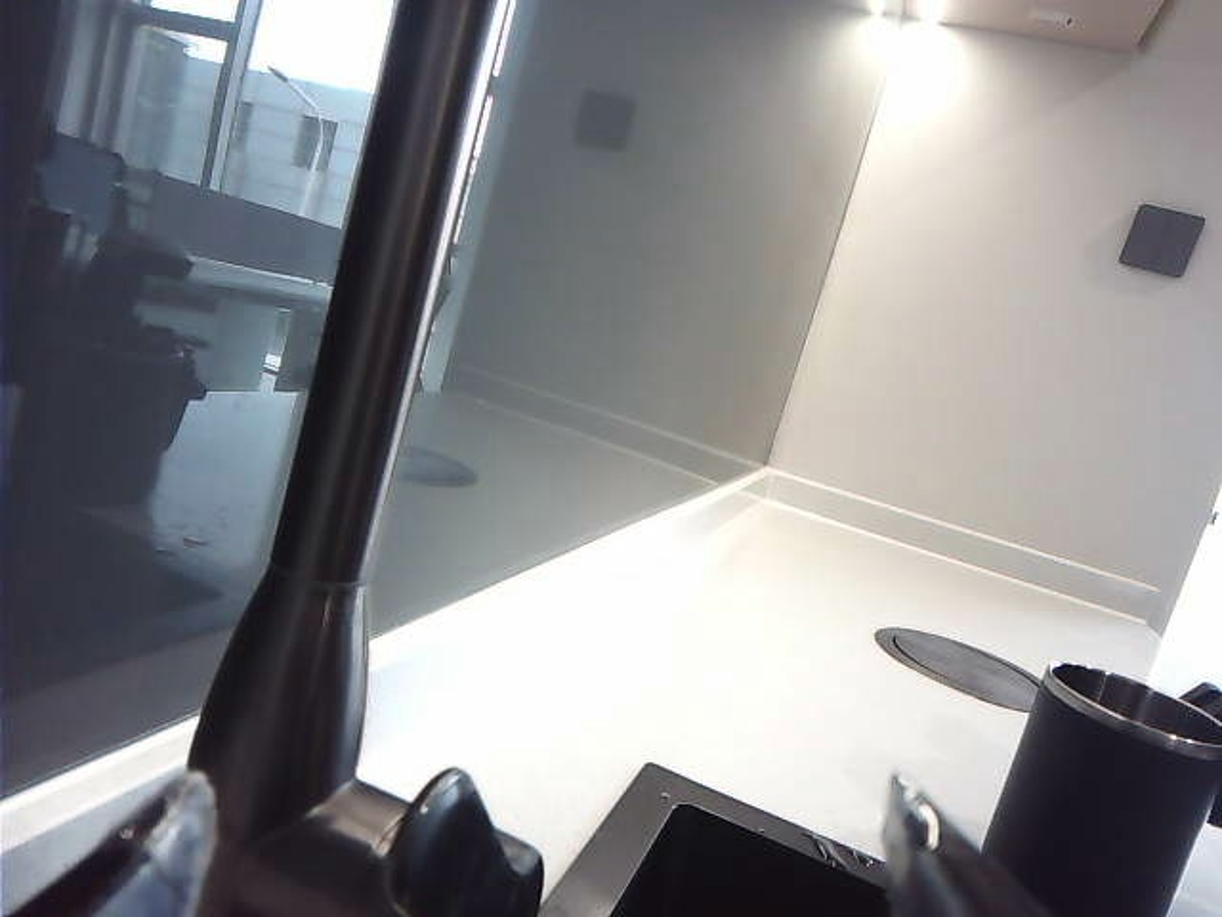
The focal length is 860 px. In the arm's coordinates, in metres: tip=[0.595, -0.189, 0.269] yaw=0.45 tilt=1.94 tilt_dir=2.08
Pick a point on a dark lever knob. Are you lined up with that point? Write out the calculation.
Dark lever knob: pixel (461, 849)
Where the gripper would land if lowered vertically: below the image
Error right in the image ≈ -0.013 m
Error up in the image ≈ 0.055 m
Image right, in the arm's axes = (cos(yaw), sin(yaw)) = (cos(0.45), sin(0.45)) = (0.900, 0.435)
Image up, in the arm's axes = (-sin(yaw), cos(yaw)) = (-0.435, 0.900)
Move = error right × image right + error up × image up = -0.013 × (0.900, 0.435) + 0.055 × (-0.435, 0.900) = (-0.036, 0.044) m
Goal = tip + move = (0.595, -0.189) + (-0.036, 0.044) = (0.559, -0.145) m
Length of the move = √((-0.036)² + 0.044²) = 0.057 m
Lined up (within 0.02 m)? 0.057 ≥ 0.02, so no
